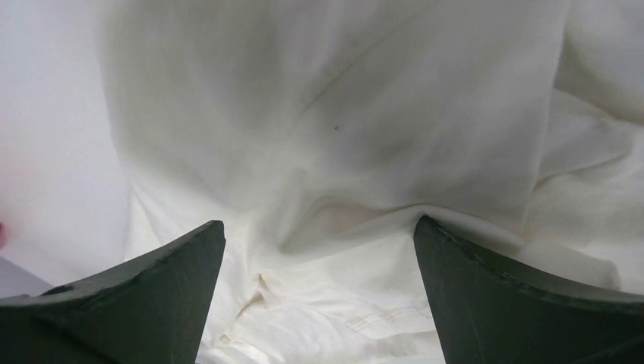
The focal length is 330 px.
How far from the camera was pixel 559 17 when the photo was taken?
0.08 meters

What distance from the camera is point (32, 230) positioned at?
0.38 meters

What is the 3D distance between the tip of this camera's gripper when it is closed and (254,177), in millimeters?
41

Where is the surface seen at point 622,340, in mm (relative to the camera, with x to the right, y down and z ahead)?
(47, 25, 50)

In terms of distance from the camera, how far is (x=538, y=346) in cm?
6.4

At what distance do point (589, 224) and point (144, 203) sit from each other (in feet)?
0.80

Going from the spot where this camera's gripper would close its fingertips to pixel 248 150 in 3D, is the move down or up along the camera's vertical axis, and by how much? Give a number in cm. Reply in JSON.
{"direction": "up", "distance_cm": 3.2}

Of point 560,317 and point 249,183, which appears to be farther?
point 249,183

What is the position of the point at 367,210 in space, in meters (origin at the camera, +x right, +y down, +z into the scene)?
(0.021, 0.013, 0.144)

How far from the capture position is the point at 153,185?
205 mm

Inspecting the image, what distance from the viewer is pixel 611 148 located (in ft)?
0.32

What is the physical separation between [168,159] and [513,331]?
176 mm

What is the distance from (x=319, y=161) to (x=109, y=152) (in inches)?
5.72

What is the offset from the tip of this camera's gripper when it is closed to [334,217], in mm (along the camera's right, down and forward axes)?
(8, 0, 6)

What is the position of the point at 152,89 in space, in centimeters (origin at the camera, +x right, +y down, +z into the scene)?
(-7.9, -4.2, 15.4)

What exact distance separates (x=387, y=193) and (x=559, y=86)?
0.07m

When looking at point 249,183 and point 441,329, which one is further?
point 249,183

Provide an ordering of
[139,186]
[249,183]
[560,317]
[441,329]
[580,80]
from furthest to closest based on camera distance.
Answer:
1. [139,186]
2. [249,183]
3. [441,329]
4. [580,80]
5. [560,317]

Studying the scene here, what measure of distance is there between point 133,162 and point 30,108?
0.230 feet

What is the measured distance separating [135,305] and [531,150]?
0.12 m

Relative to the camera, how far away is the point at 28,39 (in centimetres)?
15.7

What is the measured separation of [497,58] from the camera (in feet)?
0.31

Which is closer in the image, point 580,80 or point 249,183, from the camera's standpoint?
point 580,80

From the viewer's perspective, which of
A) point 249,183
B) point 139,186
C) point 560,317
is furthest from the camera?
point 139,186

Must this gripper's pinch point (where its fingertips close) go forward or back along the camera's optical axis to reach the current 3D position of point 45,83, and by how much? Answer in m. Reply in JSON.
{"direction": "forward", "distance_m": 0.027}

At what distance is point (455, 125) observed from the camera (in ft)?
0.36

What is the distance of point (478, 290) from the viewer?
0.09 meters
